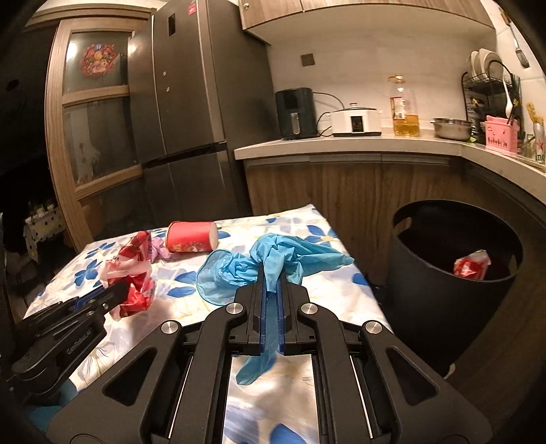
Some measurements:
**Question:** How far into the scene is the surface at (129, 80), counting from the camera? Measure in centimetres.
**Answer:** ~90.1 centimetres

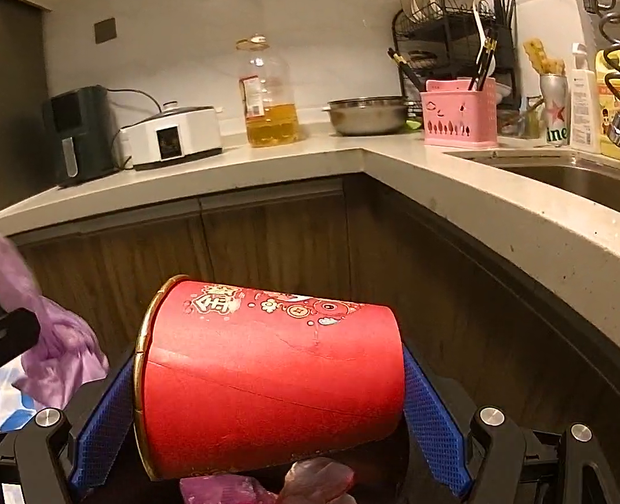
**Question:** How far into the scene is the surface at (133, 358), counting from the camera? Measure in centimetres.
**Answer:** ~9.6 centimetres

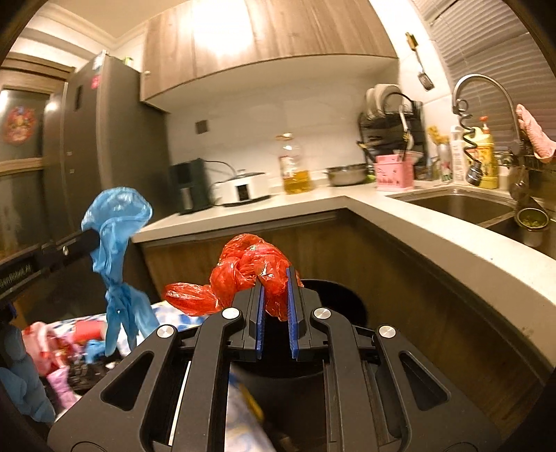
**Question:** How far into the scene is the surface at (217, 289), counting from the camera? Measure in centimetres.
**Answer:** ~13.2 centimetres

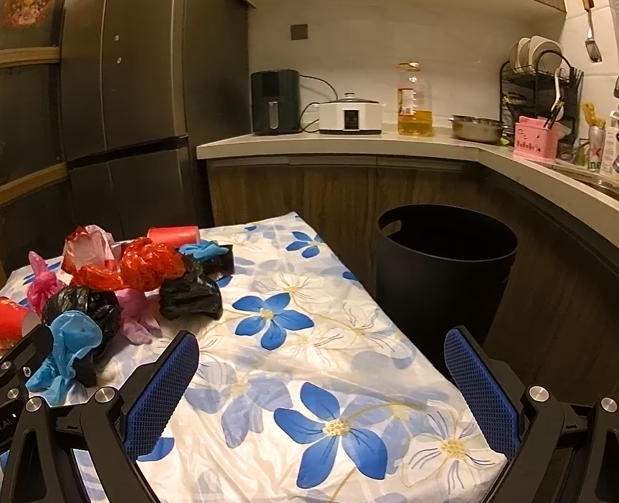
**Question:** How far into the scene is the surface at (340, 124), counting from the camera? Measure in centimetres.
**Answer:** ~109.1 centimetres

